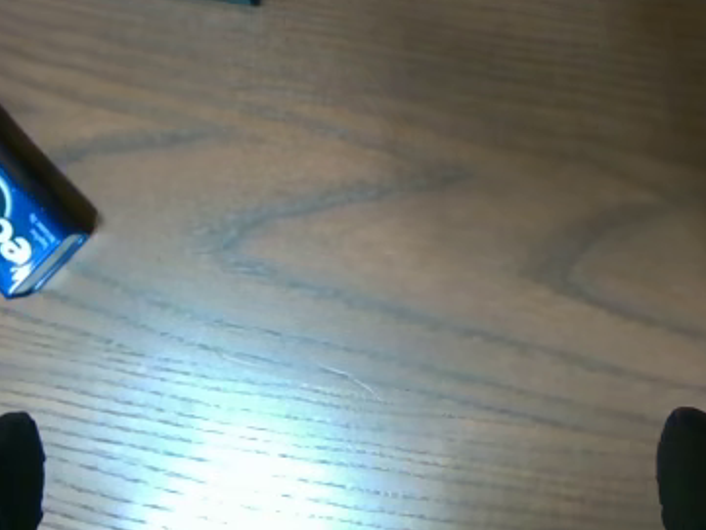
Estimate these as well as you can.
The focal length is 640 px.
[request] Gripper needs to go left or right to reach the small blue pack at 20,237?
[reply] left
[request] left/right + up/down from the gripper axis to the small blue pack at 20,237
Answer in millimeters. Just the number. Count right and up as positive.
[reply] [-129, -37]
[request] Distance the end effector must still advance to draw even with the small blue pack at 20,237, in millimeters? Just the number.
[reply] 154
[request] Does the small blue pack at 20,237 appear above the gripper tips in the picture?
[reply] yes
